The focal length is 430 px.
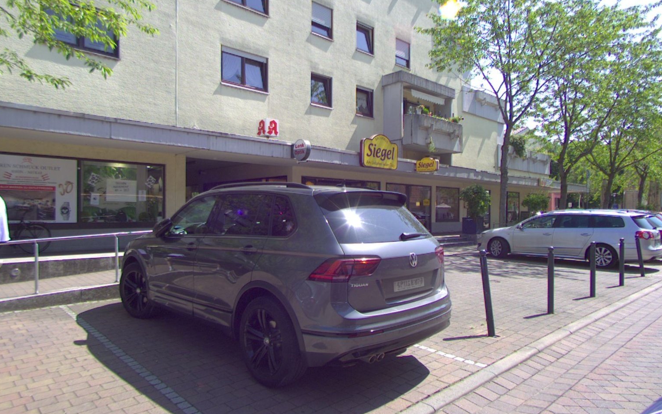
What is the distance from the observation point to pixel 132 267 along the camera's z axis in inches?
209

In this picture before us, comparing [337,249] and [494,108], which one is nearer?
[337,249]

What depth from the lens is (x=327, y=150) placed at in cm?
1454

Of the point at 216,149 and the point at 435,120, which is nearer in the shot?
the point at 216,149

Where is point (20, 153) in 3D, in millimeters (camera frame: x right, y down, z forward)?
(-7613, -1281, 10026)

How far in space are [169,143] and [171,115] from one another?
101 inches

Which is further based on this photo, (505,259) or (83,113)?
(505,259)

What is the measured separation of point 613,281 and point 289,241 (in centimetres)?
857

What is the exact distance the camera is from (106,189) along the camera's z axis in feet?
37.8

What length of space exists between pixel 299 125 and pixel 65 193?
8455 mm

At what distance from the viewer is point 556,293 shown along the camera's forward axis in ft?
25.4

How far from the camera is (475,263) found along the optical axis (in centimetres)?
1184

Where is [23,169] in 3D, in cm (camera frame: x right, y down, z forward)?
(-759, -89, 1011)

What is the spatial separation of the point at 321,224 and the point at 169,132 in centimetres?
847

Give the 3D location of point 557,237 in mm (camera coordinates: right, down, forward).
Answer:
(6323, 813, 12669)

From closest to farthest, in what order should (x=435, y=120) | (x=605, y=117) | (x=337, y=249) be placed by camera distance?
(x=337, y=249) < (x=435, y=120) < (x=605, y=117)

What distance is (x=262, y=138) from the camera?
596 inches

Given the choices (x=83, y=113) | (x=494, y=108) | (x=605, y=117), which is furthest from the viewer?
(x=494, y=108)

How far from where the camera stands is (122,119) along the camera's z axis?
38.6 ft

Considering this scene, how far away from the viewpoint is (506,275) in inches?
383

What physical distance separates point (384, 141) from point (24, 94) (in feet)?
37.3

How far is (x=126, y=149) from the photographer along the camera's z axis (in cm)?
1167

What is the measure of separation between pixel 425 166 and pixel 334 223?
49.2ft
